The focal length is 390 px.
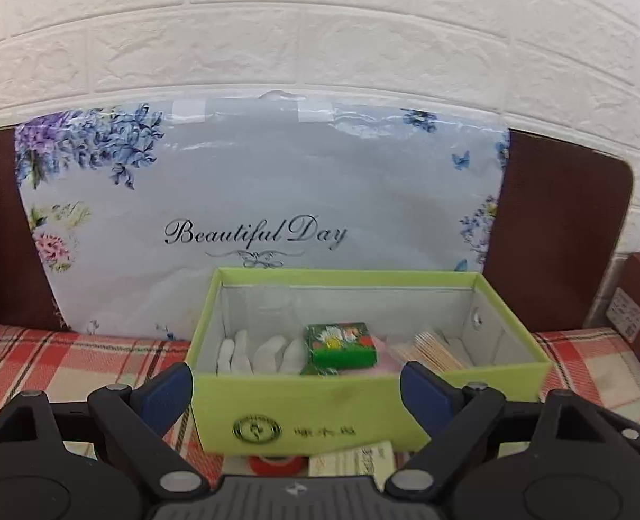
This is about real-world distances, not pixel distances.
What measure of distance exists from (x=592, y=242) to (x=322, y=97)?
359mm

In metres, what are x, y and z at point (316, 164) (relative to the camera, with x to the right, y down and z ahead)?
(-0.003, -0.082, 0.334)

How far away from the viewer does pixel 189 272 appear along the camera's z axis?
1.238 feet

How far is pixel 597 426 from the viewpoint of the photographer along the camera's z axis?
6.9 cm

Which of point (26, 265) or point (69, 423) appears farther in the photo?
point (26, 265)

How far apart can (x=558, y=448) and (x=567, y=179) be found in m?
0.389

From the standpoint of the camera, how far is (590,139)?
356mm

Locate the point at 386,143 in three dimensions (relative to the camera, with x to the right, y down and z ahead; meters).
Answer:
(0.058, -0.102, 0.329)

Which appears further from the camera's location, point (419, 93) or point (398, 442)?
point (419, 93)

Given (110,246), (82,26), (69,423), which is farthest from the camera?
(110,246)

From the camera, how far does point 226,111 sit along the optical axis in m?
0.306

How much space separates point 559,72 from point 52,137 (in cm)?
50.7

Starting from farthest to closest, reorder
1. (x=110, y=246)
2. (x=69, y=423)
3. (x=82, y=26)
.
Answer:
(x=110, y=246), (x=82, y=26), (x=69, y=423)

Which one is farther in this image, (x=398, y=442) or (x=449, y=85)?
(x=449, y=85)

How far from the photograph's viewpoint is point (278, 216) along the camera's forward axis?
35.5cm

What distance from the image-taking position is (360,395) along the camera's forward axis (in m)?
0.253

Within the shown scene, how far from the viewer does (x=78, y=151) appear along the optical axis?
0.303 m

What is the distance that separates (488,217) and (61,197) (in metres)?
0.425

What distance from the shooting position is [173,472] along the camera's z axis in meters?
0.060

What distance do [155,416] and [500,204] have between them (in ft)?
1.204

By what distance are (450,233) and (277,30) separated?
0.818 feet

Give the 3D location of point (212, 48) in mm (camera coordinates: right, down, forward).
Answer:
(-90, -183, 296)

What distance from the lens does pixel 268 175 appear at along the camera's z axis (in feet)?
1.099
